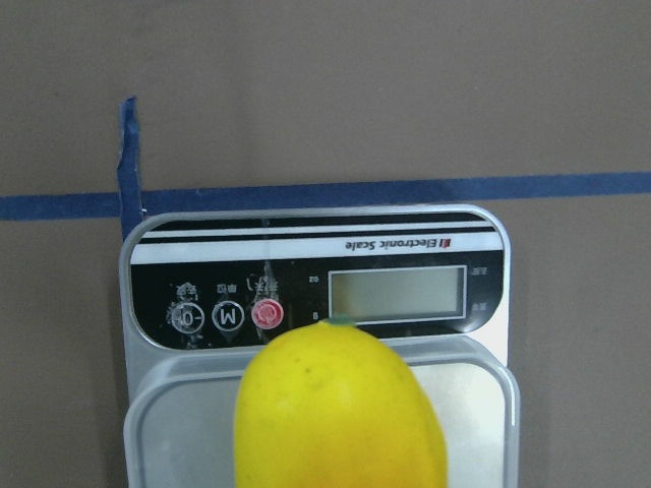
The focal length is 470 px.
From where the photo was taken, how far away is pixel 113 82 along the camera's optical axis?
0.588ft

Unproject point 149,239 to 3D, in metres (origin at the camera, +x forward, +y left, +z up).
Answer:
(0.169, 0.063, 0.002)

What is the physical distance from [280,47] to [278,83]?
0.045 feet

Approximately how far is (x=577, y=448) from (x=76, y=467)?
220 mm

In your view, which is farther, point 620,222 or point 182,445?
point 620,222

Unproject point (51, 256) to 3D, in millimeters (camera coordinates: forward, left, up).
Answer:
(185, 107, -4)

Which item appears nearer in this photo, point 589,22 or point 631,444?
point 589,22

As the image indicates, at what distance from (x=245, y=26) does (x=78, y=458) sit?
187 mm

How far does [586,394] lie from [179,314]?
0.182 metres

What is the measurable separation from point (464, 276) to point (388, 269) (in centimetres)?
3.0

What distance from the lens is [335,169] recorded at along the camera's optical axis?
19.2cm

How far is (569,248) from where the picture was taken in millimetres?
205

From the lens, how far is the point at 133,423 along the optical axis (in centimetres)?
16.3

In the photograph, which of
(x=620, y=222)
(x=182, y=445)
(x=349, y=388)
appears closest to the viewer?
(x=349, y=388)

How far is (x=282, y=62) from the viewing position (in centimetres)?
18.5

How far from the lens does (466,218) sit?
180 millimetres

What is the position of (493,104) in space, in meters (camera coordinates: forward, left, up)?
(0.196, -0.070, 0.059)

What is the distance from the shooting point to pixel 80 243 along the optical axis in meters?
0.185

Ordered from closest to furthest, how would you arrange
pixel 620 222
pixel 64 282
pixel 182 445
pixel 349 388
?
pixel 349 388 < pixel 182 445 < pixel 64 282 < pixel 620 222

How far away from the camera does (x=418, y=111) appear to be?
193 mm

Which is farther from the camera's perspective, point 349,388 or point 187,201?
point 187,201

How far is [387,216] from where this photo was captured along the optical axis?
17.7 cm

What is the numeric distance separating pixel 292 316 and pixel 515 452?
9.9 cm
